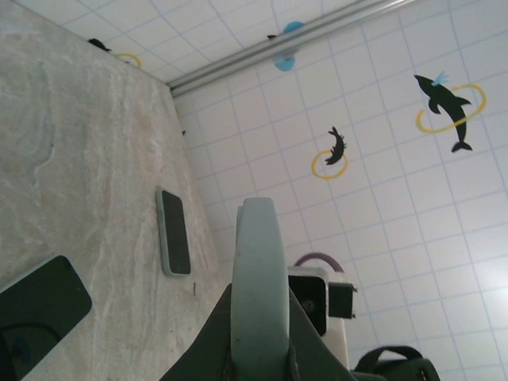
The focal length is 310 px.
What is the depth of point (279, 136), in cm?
72.8
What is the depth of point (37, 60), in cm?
37.5
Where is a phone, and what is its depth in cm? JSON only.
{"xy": [175, 258], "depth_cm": 51.6}
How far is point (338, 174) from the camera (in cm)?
70.2
